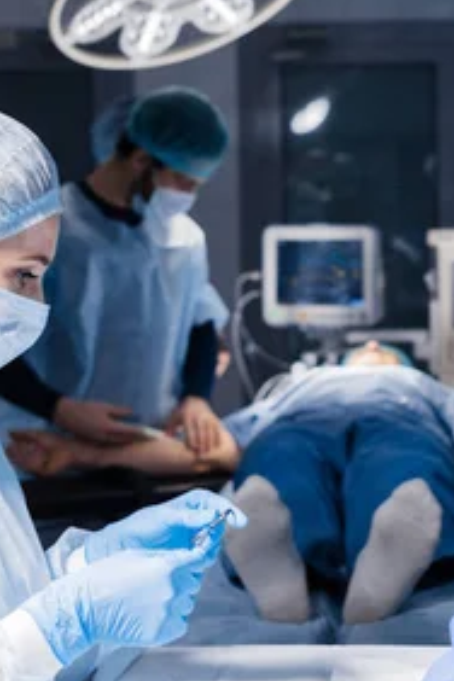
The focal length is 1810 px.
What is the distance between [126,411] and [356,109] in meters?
2.84

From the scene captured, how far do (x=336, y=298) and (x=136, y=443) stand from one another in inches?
59.3

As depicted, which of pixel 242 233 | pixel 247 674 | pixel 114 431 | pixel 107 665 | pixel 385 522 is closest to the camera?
pixel 247 674

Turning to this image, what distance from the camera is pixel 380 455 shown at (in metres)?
3.42

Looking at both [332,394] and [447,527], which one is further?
[332,394]

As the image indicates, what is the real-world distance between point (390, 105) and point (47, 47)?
1.25 m

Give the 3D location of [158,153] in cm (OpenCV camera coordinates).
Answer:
(-15, -41, 397)

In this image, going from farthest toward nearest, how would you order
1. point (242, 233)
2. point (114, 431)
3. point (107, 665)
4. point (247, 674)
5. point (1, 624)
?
point (242, 233), point (114, 431), point (107, 665), point (247, 674), point (1, 624)

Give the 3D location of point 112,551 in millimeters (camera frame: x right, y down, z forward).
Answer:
(-131, 241, 2087)

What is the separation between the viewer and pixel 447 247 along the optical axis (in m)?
5.17

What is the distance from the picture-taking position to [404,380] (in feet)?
13.5

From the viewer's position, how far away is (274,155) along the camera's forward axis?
6419 millimetres

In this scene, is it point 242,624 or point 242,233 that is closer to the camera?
point 242,624

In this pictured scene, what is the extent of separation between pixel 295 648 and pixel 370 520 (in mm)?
1029

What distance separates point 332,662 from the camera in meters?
2.07

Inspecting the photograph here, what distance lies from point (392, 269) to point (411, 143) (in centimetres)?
46

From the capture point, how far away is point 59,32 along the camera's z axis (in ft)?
12.5

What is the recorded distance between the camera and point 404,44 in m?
6.34

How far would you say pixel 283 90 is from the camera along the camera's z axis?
6.45 meters

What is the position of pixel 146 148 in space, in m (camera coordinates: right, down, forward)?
(-0.18, -0.43, 3.99)

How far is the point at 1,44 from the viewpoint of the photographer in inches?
255

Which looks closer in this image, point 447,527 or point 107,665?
point 107,665

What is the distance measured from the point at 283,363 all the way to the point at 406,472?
314cm
